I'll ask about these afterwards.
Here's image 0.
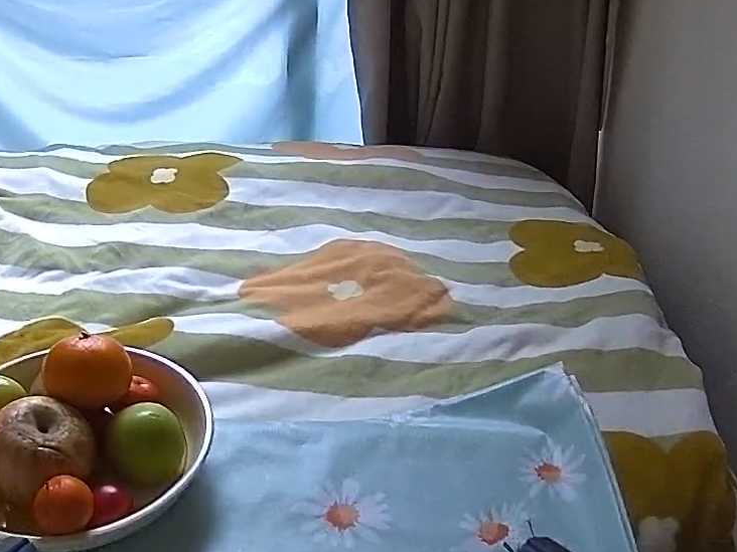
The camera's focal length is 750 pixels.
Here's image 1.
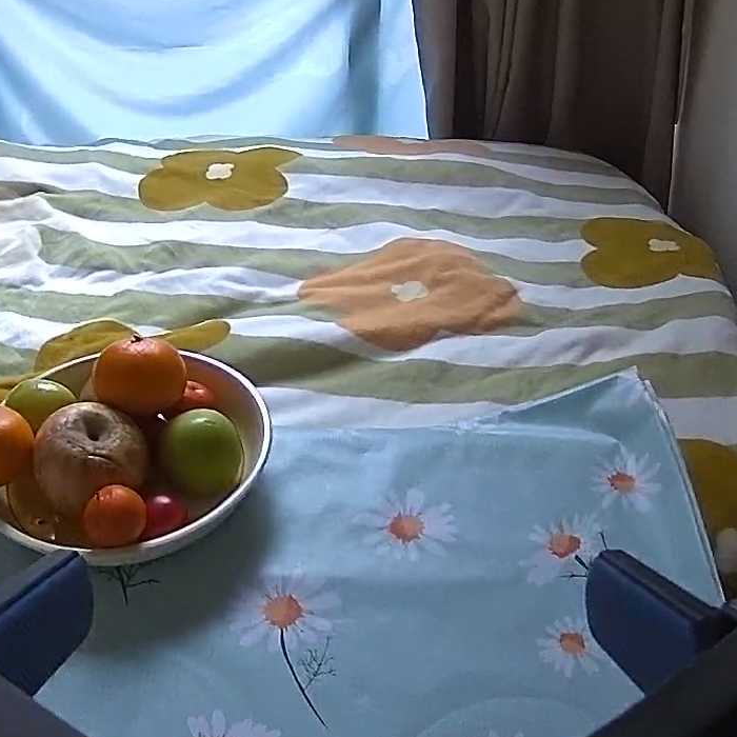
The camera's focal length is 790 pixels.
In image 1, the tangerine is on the left.
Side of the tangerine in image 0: left.
